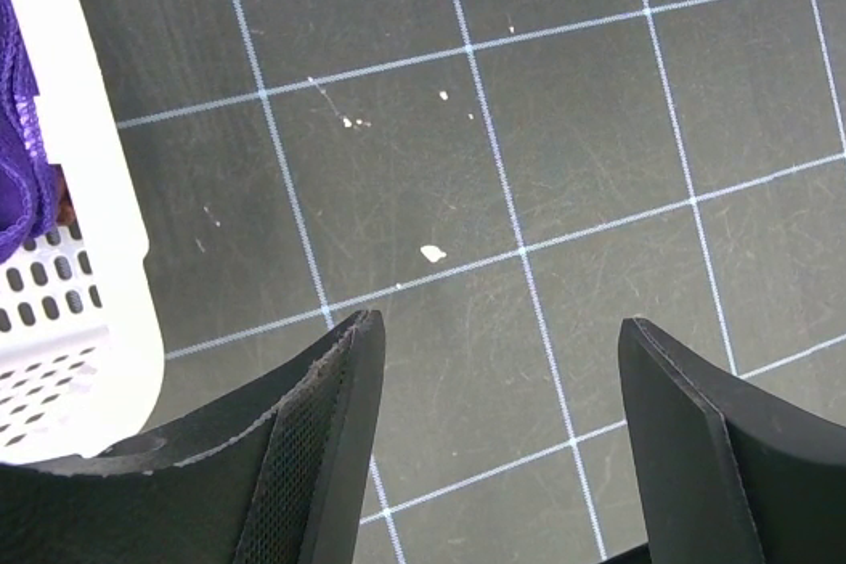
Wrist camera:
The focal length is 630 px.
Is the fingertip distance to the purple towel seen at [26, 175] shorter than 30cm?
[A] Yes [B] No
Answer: [A] Yes
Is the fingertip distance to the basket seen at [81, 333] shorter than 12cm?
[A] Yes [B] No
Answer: [B] No
